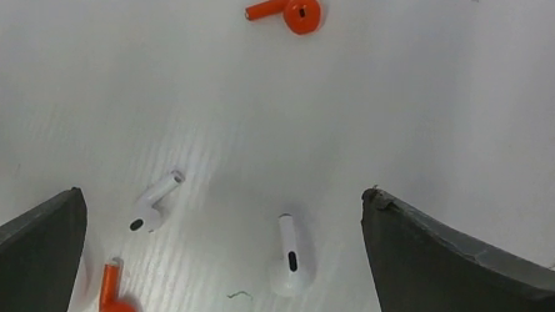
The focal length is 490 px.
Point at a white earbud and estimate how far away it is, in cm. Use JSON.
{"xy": [149, 217], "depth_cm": 20.9}
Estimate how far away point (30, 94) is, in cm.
23.8
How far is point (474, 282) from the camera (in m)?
0.082
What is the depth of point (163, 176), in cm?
22.1
